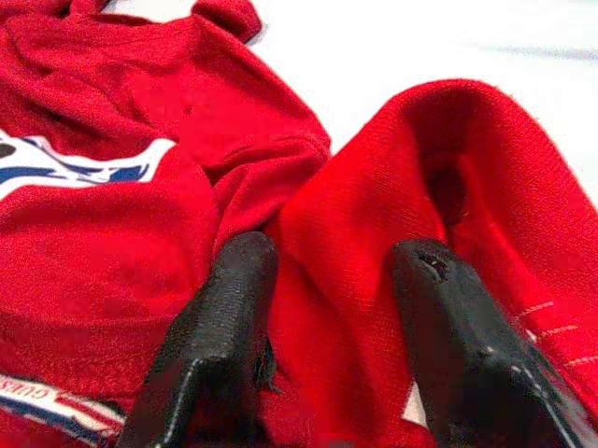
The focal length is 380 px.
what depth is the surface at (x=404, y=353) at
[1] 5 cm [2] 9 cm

2

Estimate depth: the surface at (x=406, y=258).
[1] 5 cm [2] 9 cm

2

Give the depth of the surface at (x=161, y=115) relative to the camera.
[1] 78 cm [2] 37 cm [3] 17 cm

3

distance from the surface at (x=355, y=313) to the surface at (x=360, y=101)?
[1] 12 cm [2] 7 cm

1

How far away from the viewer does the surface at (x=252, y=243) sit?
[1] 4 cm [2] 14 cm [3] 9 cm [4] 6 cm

3

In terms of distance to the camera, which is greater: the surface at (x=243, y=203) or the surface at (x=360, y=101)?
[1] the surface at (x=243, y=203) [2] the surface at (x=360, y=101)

2

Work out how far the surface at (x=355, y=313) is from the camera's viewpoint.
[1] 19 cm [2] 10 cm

2

